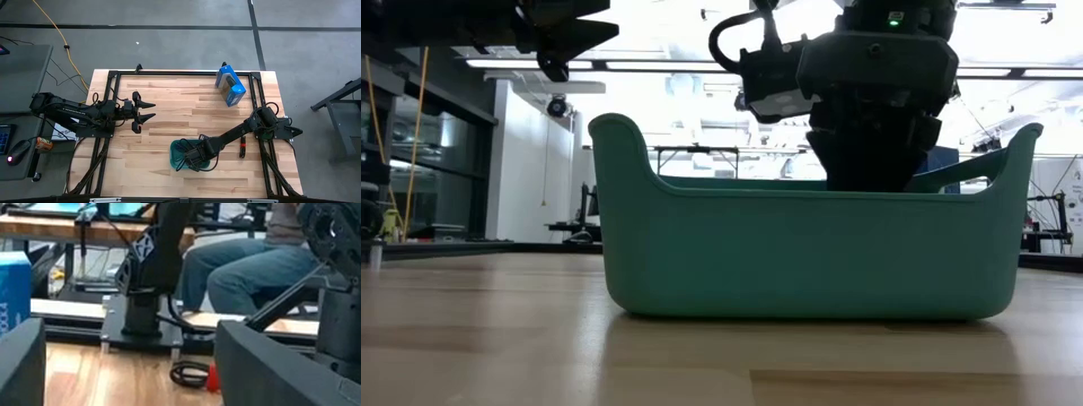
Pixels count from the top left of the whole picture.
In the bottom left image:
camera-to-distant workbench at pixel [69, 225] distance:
1552mm
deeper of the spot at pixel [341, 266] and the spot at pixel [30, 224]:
the spot at pixel [30, 224]
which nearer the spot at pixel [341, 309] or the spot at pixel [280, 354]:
the spot at pixel [280, 354]
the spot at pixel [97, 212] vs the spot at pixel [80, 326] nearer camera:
the spot at pixel [80, 326]
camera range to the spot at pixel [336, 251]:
329mm
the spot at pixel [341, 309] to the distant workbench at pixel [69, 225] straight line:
1346mm
